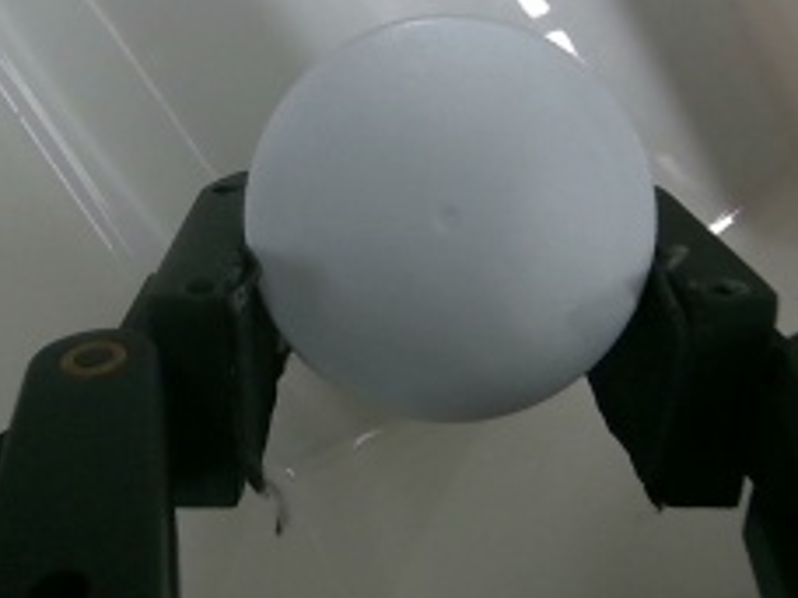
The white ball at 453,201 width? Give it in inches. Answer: 1.7 inches.
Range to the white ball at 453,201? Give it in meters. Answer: 0.081 meters.
